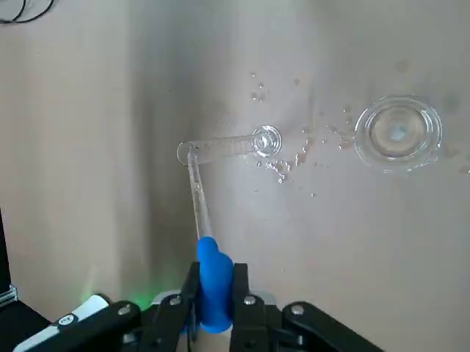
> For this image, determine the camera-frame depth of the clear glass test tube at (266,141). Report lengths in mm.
544 millimeters
